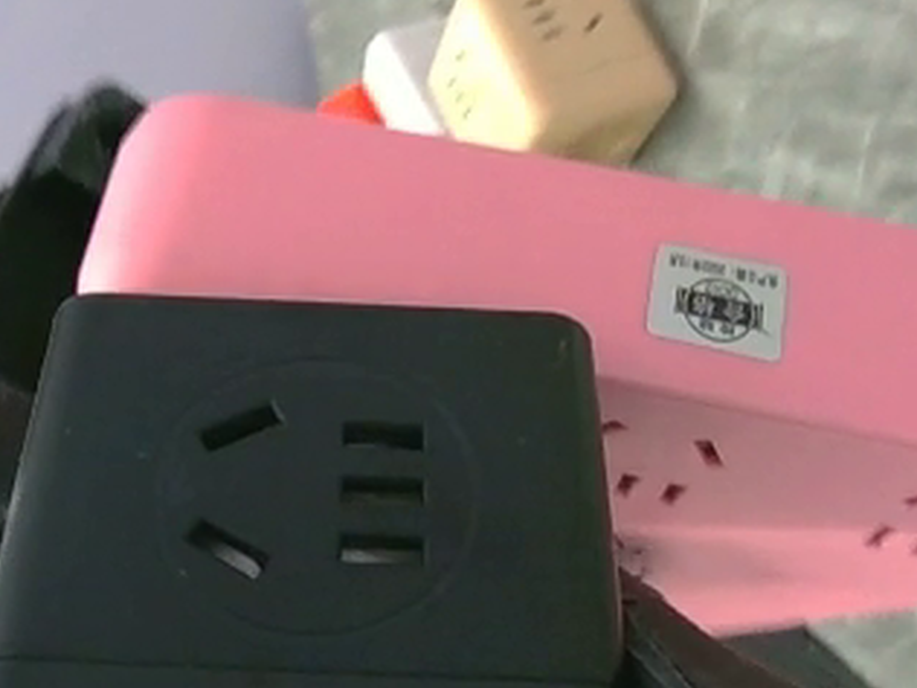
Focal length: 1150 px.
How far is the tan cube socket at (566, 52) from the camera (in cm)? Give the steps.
Real size ~ 7.3 cm
Endpoints: (445, 35), (669, 68)
Size in the image = sqrt((669 - 445)**2 + (68 - 35)**2) = 226 px
Depth = focal length * real size / size in the image = 1150 * 7.3 / 226 = 37.1 cm
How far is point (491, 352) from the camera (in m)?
0.118
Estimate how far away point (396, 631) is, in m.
0.101
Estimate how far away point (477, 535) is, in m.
0.107
